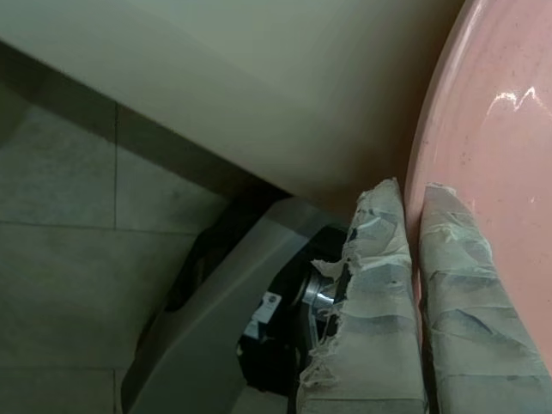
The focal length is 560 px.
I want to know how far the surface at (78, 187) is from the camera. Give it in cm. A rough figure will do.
About 112 centimetres
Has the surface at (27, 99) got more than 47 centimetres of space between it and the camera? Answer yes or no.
Yes
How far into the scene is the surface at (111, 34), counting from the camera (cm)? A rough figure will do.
About 14 centimetres
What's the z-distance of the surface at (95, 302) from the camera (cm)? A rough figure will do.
About 122 centimetres
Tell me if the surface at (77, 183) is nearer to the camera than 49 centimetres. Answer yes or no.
No
